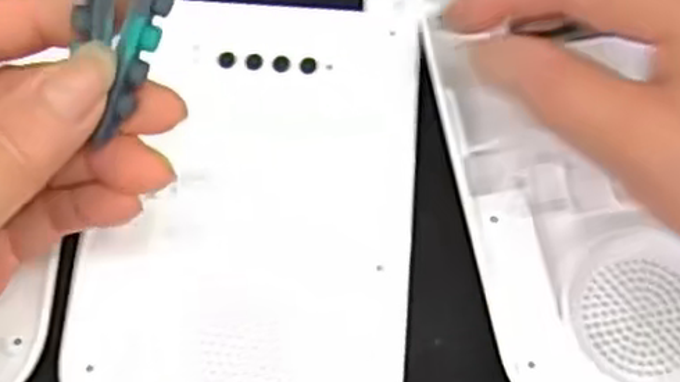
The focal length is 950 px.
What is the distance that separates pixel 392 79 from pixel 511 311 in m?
0.082

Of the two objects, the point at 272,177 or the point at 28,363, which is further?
the point at 272,177

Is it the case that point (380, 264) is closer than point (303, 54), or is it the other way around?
point (380, 264)

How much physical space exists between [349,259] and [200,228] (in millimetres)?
47

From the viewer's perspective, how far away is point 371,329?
0.276m

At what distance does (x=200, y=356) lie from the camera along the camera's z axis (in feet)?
0.907

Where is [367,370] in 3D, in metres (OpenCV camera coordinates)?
(0.008, 0.051, 0.273)

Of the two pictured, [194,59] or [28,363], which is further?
[194,59]

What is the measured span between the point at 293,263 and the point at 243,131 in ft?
0.159

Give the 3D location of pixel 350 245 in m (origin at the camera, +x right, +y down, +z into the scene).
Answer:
(0.003, 0.016, 0.287)

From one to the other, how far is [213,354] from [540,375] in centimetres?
9.4

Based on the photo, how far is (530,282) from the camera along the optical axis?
283 mm

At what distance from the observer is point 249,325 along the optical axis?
0.920ft

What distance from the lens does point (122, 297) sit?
279mm

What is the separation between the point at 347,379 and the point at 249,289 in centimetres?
4.0

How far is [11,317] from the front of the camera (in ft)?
0.896

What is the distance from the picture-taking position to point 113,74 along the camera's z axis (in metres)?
0.226

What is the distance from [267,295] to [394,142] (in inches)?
2.41

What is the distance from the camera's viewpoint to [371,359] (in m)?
0.274

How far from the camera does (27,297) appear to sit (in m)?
0.274

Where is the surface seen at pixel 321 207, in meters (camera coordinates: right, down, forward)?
(-0.006, 0.005, 0.293)
